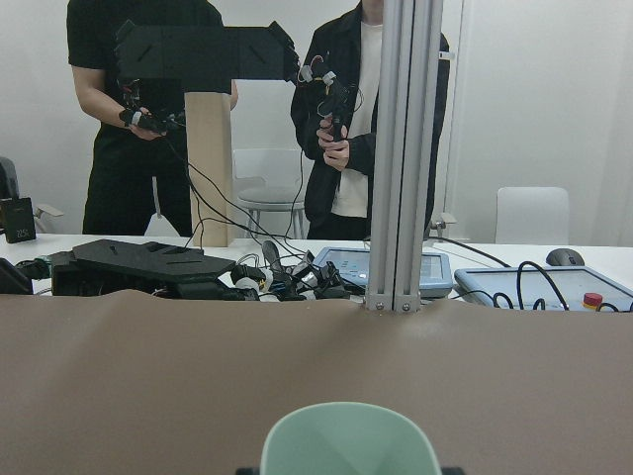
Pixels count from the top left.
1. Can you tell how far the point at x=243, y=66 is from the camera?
about 1111 mm
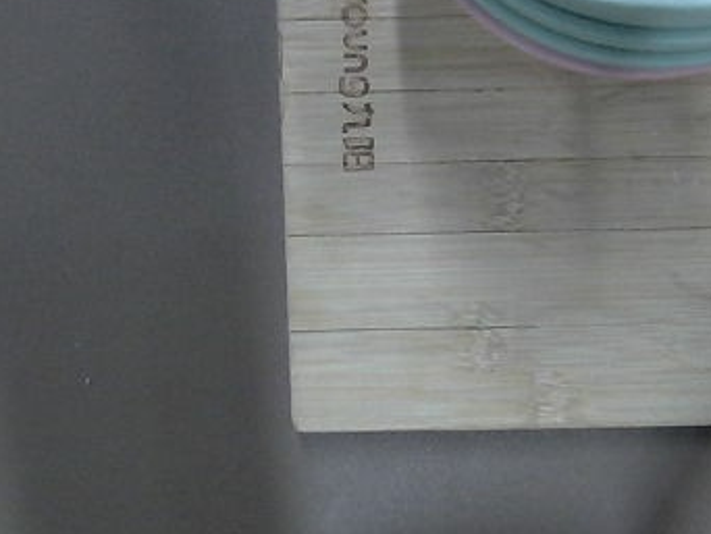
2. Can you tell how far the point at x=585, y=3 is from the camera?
about 194 mm
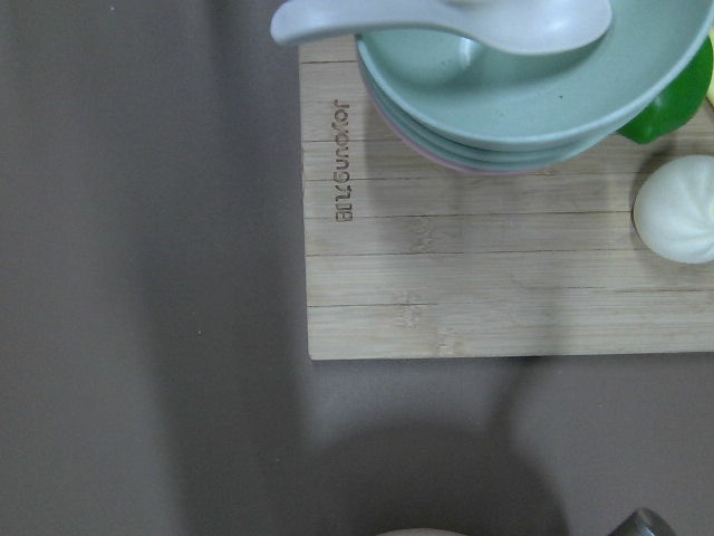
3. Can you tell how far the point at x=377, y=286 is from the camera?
about 316 mm
